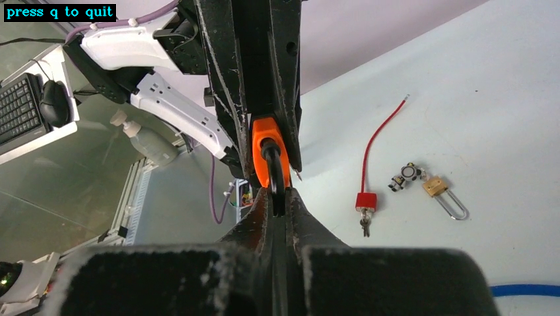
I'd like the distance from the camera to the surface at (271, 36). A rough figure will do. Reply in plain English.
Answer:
Maybe 7 inches.
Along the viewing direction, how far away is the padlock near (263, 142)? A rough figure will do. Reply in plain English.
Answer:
Its depth is about 6 inches.
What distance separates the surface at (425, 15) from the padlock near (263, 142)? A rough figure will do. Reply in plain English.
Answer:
Around 31 inches, point to point.
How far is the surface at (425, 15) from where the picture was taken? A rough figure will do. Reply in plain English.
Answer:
It's roughly 29 inches from the lens.
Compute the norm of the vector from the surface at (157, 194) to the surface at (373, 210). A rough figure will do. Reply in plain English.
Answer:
About 25 inches.
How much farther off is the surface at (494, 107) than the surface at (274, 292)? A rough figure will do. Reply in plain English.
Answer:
My estimate is 17 inches.
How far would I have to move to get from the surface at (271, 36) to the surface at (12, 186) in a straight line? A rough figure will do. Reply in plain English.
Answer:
Somewhere around 72 inches.
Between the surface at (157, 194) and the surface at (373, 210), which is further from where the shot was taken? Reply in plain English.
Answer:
I think the surface at (157, 194).
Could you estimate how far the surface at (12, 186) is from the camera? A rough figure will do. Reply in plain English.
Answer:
Approximately 56 inches.
